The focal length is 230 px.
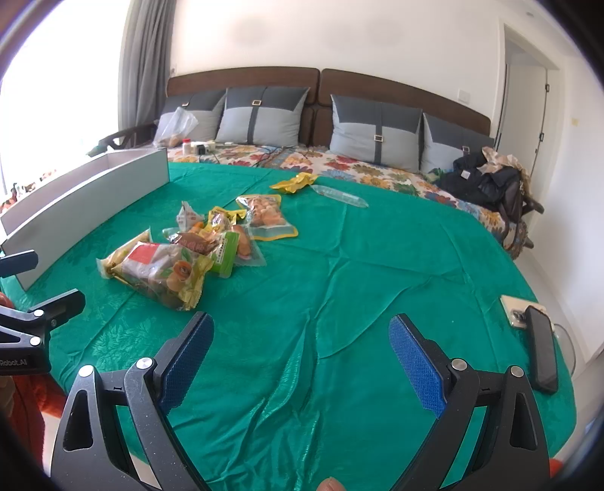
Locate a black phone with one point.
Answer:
[542,348]

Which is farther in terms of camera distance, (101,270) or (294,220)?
(294,220)

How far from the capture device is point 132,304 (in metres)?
0.221

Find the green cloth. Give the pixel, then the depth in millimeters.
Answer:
(340, 264), 327 millimeters

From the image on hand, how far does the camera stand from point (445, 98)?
3.605 ft

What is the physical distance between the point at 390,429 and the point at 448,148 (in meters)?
1.490

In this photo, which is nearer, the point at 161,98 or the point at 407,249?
the point at 407,249

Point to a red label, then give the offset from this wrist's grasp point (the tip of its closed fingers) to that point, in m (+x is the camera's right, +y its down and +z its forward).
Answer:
[145, 253], offset (-0.181, -0.032, 0.100)

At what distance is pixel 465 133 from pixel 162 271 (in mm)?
1682

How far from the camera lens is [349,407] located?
16.5cm

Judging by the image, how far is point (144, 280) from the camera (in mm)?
210

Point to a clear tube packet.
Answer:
[340,196]

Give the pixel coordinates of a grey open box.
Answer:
(87, 200)

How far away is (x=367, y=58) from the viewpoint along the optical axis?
1124 mm

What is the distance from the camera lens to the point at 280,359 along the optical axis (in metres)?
0.199

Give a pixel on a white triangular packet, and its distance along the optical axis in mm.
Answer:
(188, 216), 350 mm

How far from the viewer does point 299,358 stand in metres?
0.202

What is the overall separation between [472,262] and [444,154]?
110.8 centimetres

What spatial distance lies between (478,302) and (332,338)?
25.1 cm

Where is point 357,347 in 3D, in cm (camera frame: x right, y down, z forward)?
(5.9, 10.0, 21.7)

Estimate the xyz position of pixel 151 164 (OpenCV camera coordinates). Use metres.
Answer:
(-0.364, -0.210, 0.462)

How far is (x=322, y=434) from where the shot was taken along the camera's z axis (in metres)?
0.144

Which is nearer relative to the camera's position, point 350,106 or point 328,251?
point 328,251
